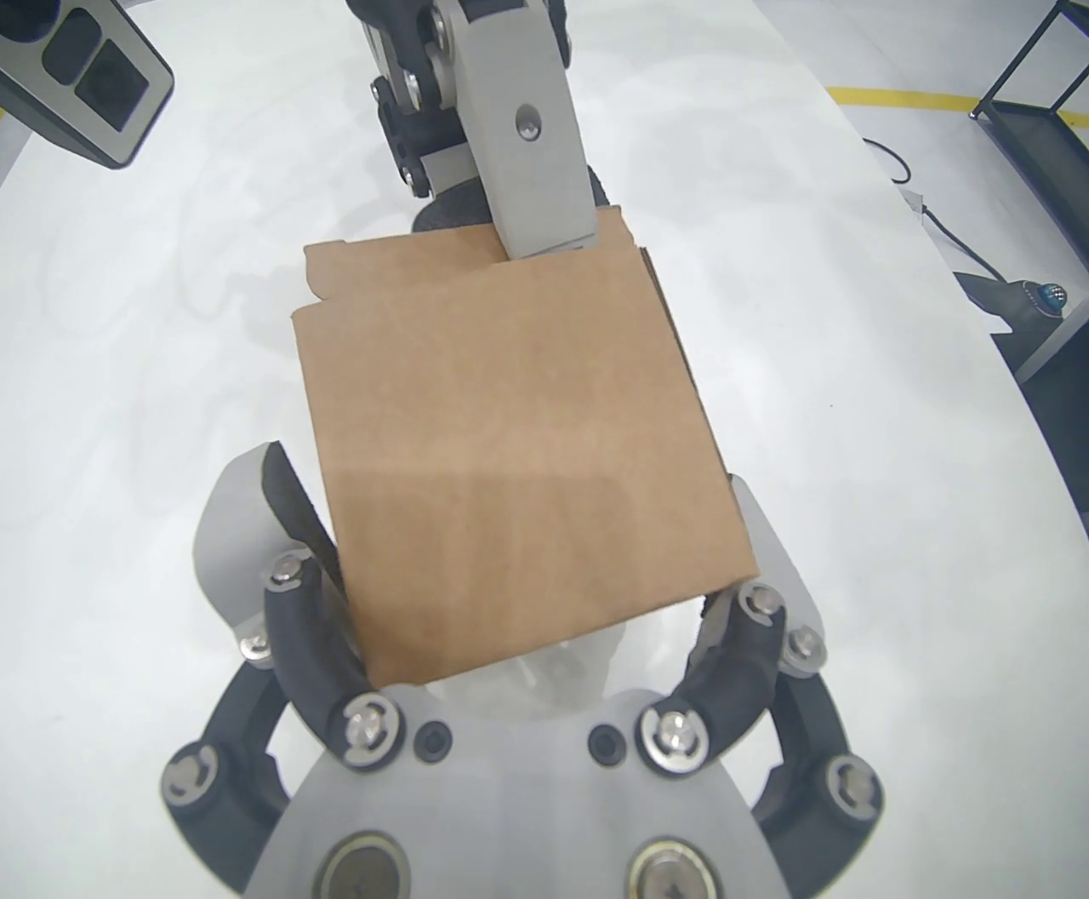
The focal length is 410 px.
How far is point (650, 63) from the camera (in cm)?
28.5
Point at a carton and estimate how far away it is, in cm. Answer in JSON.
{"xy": [510, 442], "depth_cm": 8.4}
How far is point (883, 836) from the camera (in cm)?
12.6
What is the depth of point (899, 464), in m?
0.178
